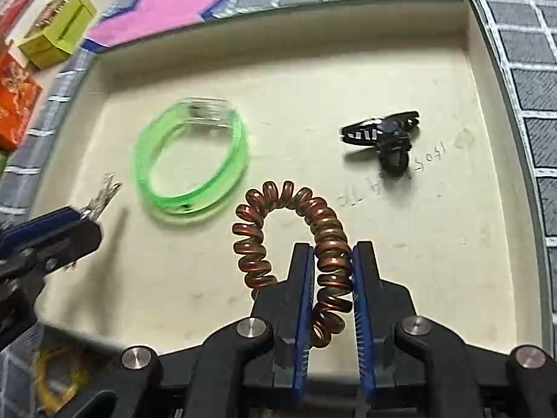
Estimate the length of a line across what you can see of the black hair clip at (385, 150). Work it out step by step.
Physical size ~ 2.9 cm
Endpoints: (378, 118), (390, 174)
Size in pixels = sqrt((390 - 378)**2 + (174 - 118)**2) = 57 px
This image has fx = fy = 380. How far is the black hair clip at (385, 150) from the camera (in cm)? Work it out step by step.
Depth = focal length * physical size / size in pixels = 380 * 2.9 / 57 = 19.3 cm
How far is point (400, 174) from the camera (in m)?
0.189
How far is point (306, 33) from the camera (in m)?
0.238
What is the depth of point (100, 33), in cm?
32.8
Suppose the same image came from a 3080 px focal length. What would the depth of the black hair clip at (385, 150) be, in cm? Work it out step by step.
Depth = focal length * physical size / size in pixels = 3080 * 2.9 / 57 = 156.7 cm
